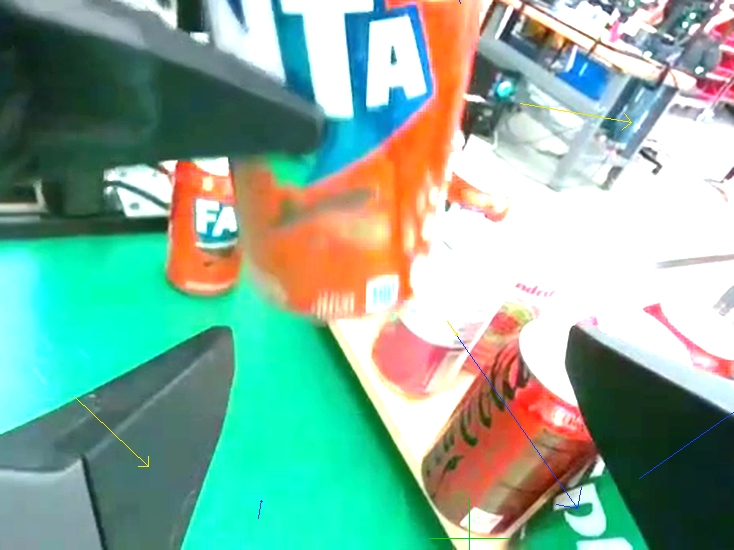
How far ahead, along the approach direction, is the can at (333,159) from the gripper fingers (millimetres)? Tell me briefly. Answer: Around 18 millimeters to go.
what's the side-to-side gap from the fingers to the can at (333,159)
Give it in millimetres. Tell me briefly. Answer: Estimate: 17 millimeters left.
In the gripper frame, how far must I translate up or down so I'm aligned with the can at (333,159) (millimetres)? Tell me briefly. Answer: 38 millimeters up in the wrist view.
